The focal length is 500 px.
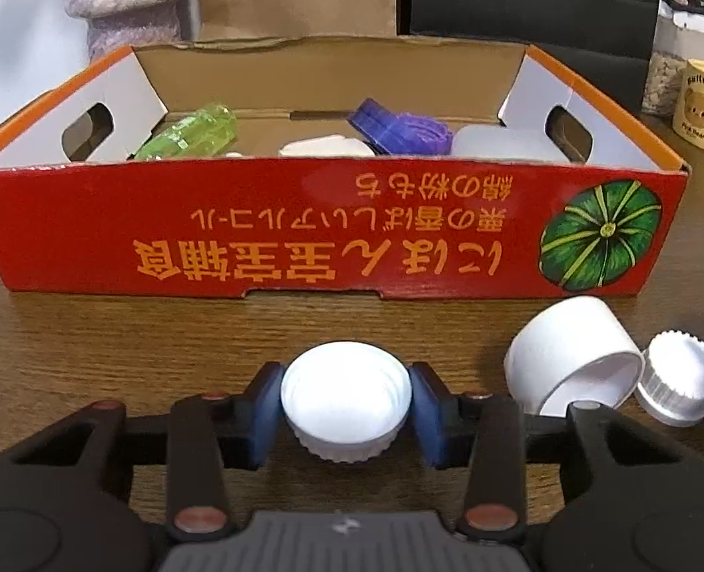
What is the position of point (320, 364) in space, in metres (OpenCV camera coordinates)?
(-0.009, 0.023, 0.141)

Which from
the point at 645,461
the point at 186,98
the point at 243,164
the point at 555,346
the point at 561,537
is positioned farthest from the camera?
the point at 186,98

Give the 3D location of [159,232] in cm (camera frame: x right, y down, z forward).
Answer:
(-7.7, -2.1, 18.8)

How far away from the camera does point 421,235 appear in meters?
0.192

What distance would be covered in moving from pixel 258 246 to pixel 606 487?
157mm

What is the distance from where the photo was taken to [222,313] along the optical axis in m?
0.210

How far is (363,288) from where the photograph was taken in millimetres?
211

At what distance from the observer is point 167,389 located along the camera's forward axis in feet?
0.580

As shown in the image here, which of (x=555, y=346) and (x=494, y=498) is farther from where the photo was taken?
(x=555, y=346)

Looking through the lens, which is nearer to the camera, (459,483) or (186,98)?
(459,483)

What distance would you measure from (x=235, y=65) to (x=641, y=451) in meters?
0.374

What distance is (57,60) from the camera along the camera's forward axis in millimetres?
507

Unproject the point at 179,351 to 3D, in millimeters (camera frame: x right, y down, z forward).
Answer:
(-69, 27, 192)

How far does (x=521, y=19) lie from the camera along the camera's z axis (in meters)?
0.391

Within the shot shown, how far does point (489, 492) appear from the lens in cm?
6.9

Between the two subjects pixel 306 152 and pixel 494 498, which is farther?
pixel 306 152

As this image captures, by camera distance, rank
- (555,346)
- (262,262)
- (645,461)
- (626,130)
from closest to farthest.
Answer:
(645,461) → (555,346) → (262,262) → (626,130)

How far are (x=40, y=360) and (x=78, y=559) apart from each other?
0.549 ft

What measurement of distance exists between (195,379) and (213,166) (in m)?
0.080

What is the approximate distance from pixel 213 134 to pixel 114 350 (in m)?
0.173

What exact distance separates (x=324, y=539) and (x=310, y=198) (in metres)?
0.137

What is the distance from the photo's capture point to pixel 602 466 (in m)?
0.073

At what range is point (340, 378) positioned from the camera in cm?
13.9
